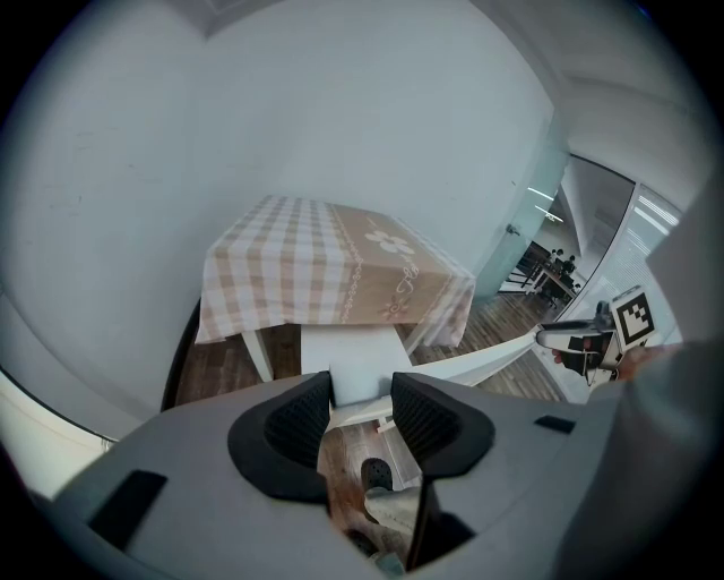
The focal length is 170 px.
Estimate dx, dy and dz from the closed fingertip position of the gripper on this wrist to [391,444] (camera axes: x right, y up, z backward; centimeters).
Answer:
(13.7, -71.5, -55.8)

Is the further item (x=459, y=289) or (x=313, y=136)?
(x=313, y=136)

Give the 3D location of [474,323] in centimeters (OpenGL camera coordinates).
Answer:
(122.6, -36.8, -165.8)

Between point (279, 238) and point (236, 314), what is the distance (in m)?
0.221

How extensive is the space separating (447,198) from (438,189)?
114mm

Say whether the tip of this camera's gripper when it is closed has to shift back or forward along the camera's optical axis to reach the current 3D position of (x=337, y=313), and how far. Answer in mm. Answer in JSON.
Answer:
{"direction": "forward", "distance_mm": 377}

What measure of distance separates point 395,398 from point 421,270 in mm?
421

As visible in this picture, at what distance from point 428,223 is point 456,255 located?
0.517 meters

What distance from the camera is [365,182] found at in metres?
0.876

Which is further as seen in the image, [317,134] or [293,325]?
[293,325]

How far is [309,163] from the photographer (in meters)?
0.732

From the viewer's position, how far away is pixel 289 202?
2.216 feet

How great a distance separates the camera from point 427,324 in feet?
2.395

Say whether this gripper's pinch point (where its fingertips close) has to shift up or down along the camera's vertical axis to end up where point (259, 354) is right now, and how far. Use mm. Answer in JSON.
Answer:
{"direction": "down", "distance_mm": 194}

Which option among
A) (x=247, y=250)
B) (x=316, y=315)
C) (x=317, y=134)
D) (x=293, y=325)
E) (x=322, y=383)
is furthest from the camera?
(x=293, y=325)

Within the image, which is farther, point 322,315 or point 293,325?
point 293,325

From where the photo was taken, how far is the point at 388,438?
0.689m

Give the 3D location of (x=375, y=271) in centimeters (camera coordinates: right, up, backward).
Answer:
(3.1, 4.7, -42.6)

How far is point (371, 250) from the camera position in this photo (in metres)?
0.471

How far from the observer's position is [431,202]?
41.72 inches

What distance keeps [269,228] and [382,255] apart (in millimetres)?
324

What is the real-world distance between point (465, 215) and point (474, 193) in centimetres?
19.6

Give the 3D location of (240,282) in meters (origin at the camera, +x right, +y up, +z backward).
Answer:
(-0.280, 0.017, -0.343)

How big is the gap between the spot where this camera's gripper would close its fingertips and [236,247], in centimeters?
37.0

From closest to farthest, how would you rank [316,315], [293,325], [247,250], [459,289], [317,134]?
[247,250] < [316,315] < [459,289] < [317,134] < [293,325]

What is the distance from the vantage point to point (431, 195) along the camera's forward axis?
1.029 meters

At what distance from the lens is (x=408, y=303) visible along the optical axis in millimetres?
542
